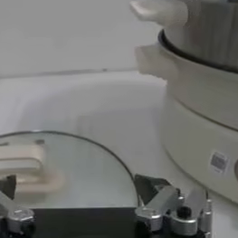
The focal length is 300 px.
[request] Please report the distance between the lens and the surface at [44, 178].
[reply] 12.5 inches
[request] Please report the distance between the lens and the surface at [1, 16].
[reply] 23.7 inches
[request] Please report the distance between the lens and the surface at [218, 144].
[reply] 12.5 inches
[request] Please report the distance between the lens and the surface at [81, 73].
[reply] 26.6 inches
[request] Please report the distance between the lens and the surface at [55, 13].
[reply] 24.2 inches
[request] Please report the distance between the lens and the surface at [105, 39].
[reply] 25.8 inches
